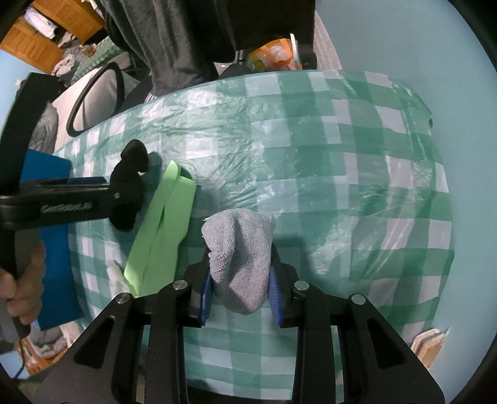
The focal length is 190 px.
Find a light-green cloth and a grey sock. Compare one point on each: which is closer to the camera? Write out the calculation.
Light-green cloth: pixel (151, 267), depth ≈ 18.0 cm
Grey sock: pixel (239, 236), depth ≈ 10.1 cm
Depths: 10.1 < 18.0
Closer to the camera: grey sock
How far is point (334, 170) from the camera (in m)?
0.154
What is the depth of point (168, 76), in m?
0.445
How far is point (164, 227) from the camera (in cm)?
17.5
